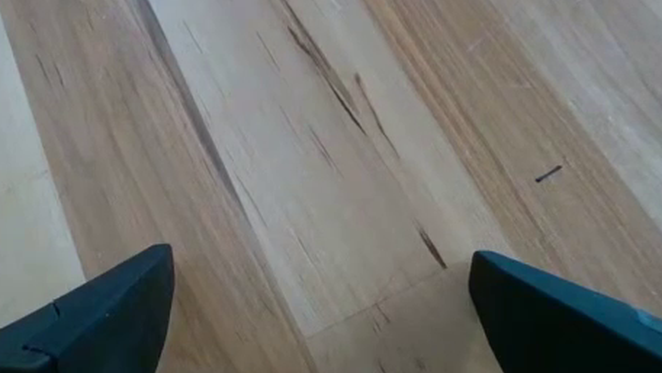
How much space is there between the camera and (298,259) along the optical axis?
0.119 meters

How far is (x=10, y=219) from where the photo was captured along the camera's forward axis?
0.122 meters

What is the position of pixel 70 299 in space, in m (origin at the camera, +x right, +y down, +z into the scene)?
(-0.041, 0.018, 0.070)

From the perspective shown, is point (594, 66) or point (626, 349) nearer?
point (626, 349)

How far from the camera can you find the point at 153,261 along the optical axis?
0.089 meters

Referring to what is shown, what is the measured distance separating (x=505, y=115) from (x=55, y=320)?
0.115 meters

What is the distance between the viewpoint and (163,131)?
130mm

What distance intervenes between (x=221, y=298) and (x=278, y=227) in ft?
0.075

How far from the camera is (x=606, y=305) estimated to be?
0.082m

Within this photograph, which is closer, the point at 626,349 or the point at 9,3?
the point at 626,349

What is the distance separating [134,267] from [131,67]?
75mm

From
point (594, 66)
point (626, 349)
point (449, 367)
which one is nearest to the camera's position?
point (626, 349)

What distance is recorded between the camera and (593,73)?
13.4cm

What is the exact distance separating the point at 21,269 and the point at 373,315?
0.094 metres

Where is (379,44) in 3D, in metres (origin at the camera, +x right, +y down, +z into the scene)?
(0.013, -0.041, 0.137)

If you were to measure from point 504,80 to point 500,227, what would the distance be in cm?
4.1

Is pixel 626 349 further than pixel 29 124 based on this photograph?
No

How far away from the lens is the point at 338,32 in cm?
13.8

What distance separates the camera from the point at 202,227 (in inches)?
4.79

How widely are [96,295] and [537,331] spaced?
78 millimetres

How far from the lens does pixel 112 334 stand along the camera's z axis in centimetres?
6.9

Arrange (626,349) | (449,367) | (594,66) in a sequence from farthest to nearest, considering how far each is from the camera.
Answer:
(594,66) > (449,367) > (626,349)

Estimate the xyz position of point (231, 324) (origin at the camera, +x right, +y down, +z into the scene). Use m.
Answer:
(-0.025, 0.034, 0.115)
